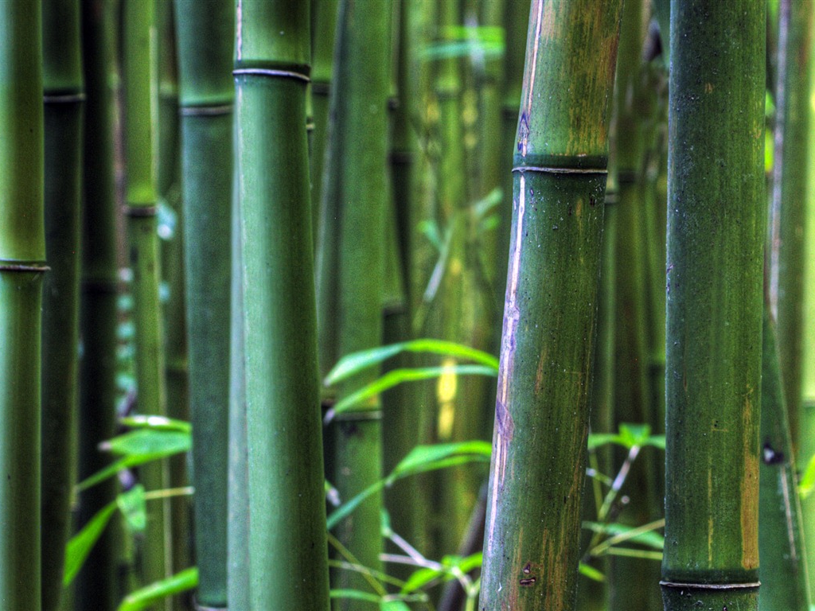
Prompt: Tell me the distance from the viewpoint to the bamboo node ring near (x=711, y=586). A rough figure will do.
Response: roughly 132 centimetres

Prompt: How far from pixel (x=625, y=134) is the bamboo node ring near (x=711, y=586)? A rough figure will do.
Response: roughly 81 centimetres

Prompt: Depth to the bamboo stalk near (x=779, y=496), please. A rough figure will do.
Response: roughly 148 centimetres

Prompt: Please report the distance between the lens and the green leaf near (x=411, y=346). A rough figure will do.
Response: roughly 176 centimetres

Prompt: For this image, determine the depth of the green bamboo stalk near (x=813, y=355). A rough figure will do.
Response: roughly 215 centimetres

